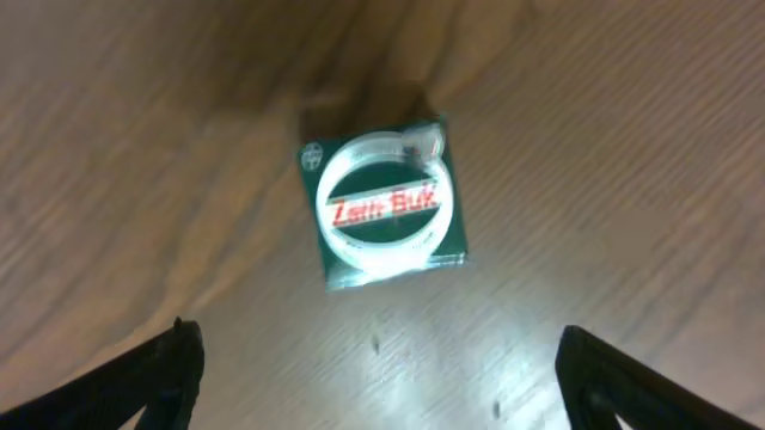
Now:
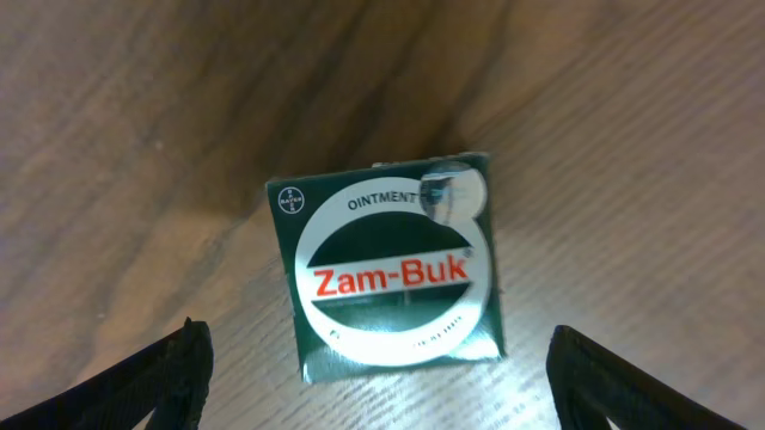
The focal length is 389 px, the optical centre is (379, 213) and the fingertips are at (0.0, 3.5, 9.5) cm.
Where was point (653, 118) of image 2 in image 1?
[566, 85]
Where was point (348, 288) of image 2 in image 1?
[354, 217]
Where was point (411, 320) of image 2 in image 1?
[399, 234]
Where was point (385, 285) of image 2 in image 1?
[380, 211]
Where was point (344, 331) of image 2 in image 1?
[354, 246]
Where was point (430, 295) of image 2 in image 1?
[412, 216]
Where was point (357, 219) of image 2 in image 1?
[359, 165]
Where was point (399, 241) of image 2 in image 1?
[389, 179]
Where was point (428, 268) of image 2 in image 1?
[409, 199]
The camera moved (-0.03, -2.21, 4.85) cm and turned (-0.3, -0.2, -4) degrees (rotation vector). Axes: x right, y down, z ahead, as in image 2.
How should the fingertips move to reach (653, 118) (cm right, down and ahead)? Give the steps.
In image 1: (566, 85)
Lens distortion: small
Without the rotation = (566, 85) rotated by (0.3, 0.2, 4) degrees = (577, 96)
Disparity in x = 577 - 653 = -76 px
Pixels from centre = 577 - 379 = 198 px
Depth = (focal length × move right - pixels from centre × move ahead) / disparity = (389 × (-0.03) - 198 × 4.85) / (-76) = (-11.67 - 960.3) / (-76) = -971.97 / (-76) = 12.8 cm
Right of the camera = (x - centre x) × depth / focal length = (653 - 379) × 12.8 / 389 = 9.0 cm
Down from the camera = (y - centre y) × depth / focal length = (118 - 213) × 12.8 / 389 = -3.1 cm
Offset = (right, down, depth) - fingertips = (9.0, -3.1, 12.8) - (0.0, 3.5, 9.5) = (9.0, -6.6, 3.3) cm
Would the fingertips close on that exact spot? no
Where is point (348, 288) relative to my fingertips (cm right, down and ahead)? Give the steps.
In image 1: (354, 217)
Lens distortion: small
Without the rotation = (354, 217) rotated by (0.3, 0.2, 4) degrees = (355, 213)
Disparity in y = 213 - 288 = -75 px
Pixels from centre = 213 - 213 = 0 px
Depth = (focal length × move down - pixels from centre × move ahead) / disparity = (389 × (-2.21) - 0 × 4.85) / (-75) = (-859.69 - 0) / (-75) = -859.69 / (-75) = 11.5 cm
Right of the camera = (x - centre x) × depth / focal length = (348 - 379) × 11.5 / 389 = -0.9 cm
Down from the camera = (y - centre y) × depth / focal length = (288 - 213) × 11.5 / 389 = 2.2 cm
Offset = (right, down, depth) - fingertips = (-0.9, 2.2, 11.5) - (0.0, 3.5, 9.5) = (-0.9, -1.3, 2.0) cm
Would the fingertips close on that exact spot? no
